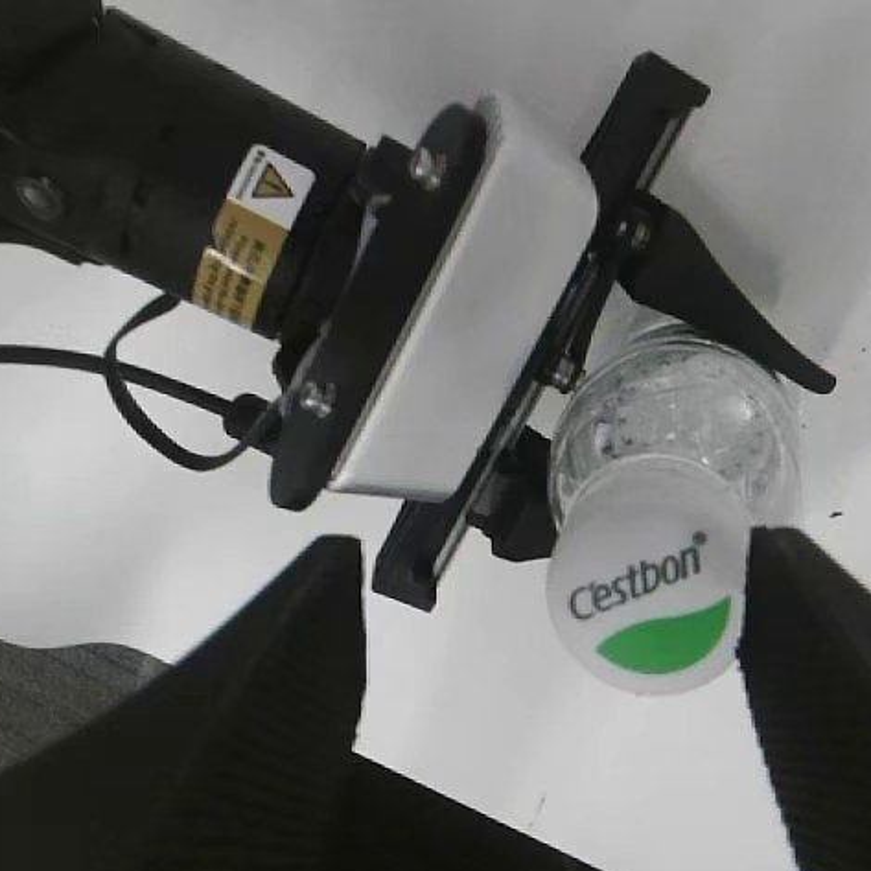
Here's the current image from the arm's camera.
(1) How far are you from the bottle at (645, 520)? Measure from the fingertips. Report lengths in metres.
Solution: 0.016
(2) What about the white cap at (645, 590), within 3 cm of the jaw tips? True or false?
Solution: True.
